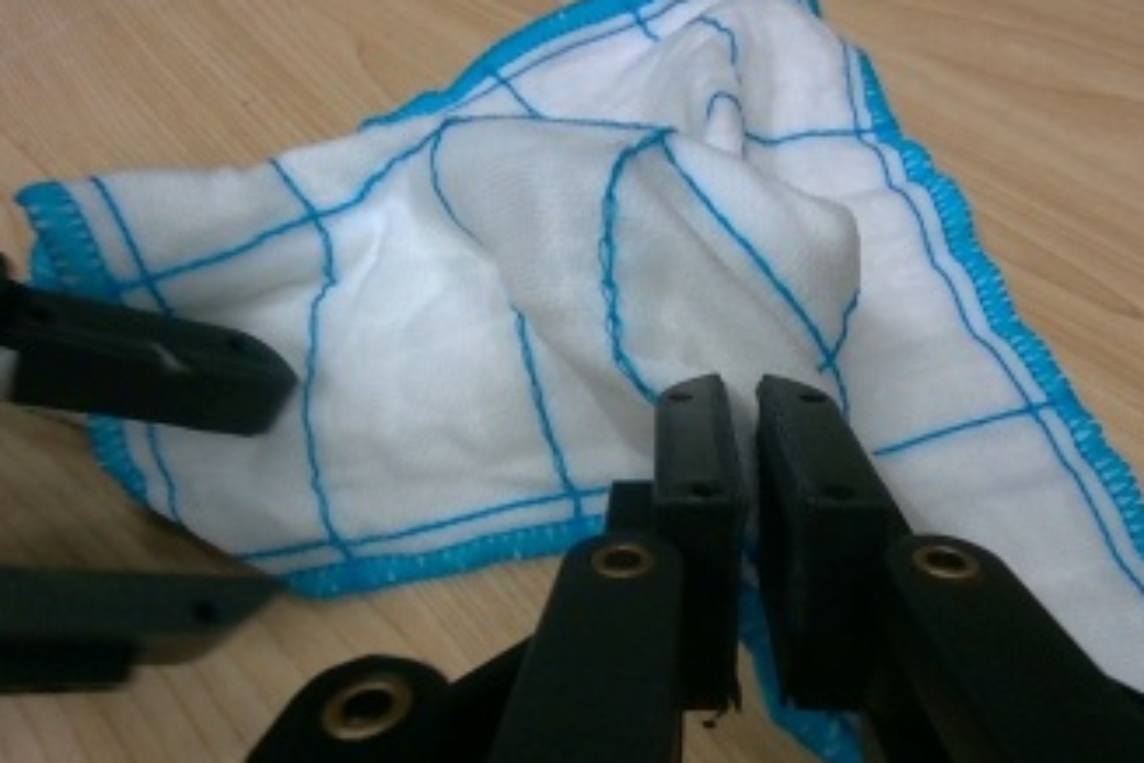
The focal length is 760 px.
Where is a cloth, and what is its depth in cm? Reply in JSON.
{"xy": [624, 306], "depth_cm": 12.0}
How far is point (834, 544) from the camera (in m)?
0.076
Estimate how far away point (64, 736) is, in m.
0.141
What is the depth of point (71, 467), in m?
0.172
